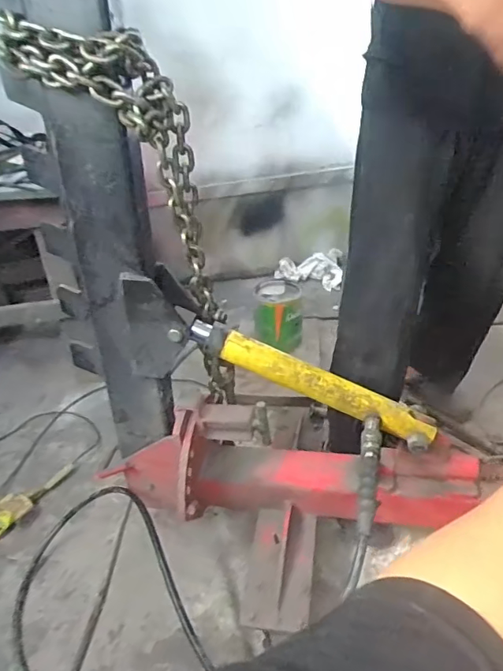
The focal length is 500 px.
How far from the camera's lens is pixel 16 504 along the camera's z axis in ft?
3.667

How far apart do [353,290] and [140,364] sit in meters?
0.447

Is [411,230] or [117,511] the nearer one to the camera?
[411,230]

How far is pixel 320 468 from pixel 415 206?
54.9cm

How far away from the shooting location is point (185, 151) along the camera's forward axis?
73.3 centimetres

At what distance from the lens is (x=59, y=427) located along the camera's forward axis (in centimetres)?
138.8

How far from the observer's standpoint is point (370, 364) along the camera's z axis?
1028 millimetres

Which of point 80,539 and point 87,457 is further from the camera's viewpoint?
point 87,457

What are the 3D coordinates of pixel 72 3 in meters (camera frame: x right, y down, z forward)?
(-0.217, -0.402, 0.601)

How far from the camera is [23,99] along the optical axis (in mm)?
651

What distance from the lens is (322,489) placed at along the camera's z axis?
99.5 centimetres

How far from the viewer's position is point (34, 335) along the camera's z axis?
5.630ft

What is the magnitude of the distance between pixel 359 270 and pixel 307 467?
41.7cm

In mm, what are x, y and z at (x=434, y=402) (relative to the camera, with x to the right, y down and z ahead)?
(524, 191, 1423)

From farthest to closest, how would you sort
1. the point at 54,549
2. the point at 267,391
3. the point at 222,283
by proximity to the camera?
1. the point at 222,283
2. the point at 267,391
3. the point at 54,549

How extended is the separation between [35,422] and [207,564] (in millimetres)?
647

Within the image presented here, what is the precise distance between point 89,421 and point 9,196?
651 millimetres

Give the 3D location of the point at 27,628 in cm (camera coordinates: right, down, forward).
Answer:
(-40.9, 53.4, 90.4)

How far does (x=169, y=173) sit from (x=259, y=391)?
0.835m

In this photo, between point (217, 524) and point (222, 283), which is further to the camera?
point (222, 283)

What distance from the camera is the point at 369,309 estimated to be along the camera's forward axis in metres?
0.997

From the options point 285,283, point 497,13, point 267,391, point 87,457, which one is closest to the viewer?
point 497,13

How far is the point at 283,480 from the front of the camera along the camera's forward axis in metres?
0.984
